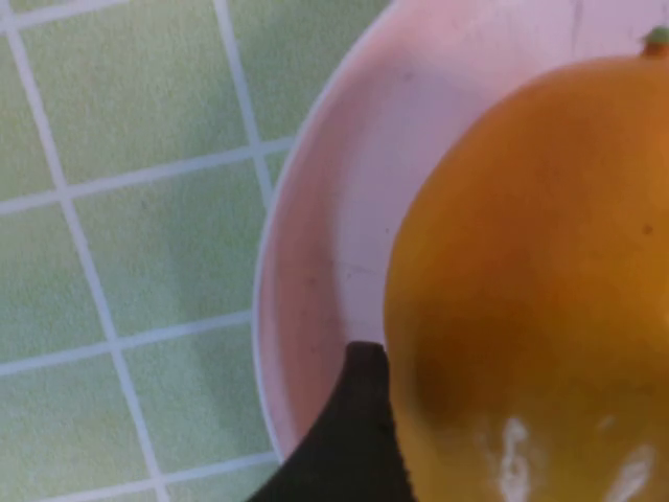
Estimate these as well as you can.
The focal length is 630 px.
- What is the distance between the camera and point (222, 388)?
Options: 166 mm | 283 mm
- 166 mm
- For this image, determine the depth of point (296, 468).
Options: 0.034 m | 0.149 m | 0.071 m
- 0.071 m
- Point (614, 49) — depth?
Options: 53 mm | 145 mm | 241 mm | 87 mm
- 145 mm
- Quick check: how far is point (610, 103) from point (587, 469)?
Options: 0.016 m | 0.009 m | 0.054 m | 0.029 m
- 0.054 m
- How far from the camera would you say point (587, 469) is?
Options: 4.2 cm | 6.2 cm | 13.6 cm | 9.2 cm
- 9.2 cm
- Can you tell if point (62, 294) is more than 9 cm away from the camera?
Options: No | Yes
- Yes
